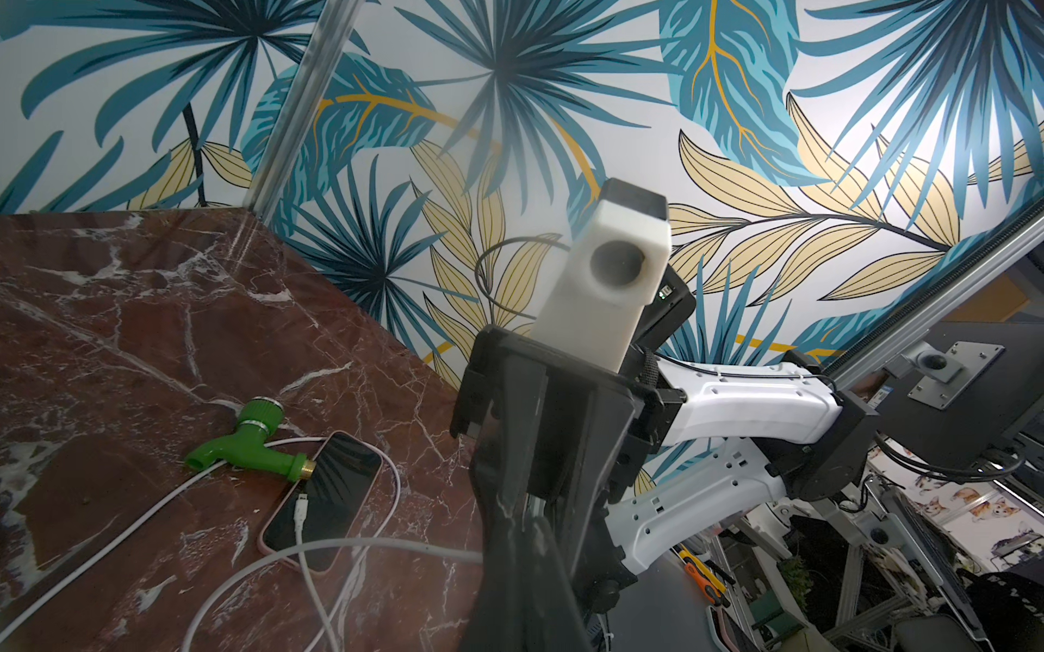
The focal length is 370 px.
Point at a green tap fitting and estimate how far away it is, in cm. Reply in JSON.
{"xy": [241, 449], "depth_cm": 36.6}
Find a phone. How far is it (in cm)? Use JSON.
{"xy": [342, 478], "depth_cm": 42.8}
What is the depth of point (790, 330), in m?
0.648
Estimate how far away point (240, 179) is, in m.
0.665
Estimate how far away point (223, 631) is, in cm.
28.8
